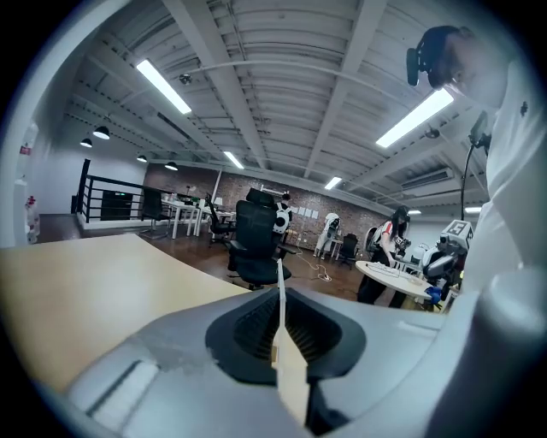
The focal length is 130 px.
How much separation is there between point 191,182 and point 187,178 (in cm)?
31.0

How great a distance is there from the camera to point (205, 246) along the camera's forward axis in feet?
8.06

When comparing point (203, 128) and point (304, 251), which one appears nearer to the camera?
point (203, 128)

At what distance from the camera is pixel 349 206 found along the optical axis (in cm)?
452.2

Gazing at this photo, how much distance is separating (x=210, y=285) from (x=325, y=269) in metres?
3.13

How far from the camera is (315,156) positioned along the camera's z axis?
2.76 m

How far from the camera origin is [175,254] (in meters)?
1.72

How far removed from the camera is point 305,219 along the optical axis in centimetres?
475.2

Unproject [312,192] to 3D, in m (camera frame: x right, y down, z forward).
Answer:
(1.321, -1.096, 4.692)

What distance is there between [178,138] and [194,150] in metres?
0.76

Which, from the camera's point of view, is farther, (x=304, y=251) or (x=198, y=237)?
(x=304, y=251)

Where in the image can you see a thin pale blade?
(280, 295)

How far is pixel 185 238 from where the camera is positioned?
100.19 inches

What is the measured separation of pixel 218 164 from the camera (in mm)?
4458

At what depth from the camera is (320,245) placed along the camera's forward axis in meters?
4.07

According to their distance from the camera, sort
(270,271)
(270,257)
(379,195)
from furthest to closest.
(379,195) → (270,257) → (270,271)

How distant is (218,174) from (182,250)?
3.40 m

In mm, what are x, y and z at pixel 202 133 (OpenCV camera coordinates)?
(-2135, -2549, 3011)
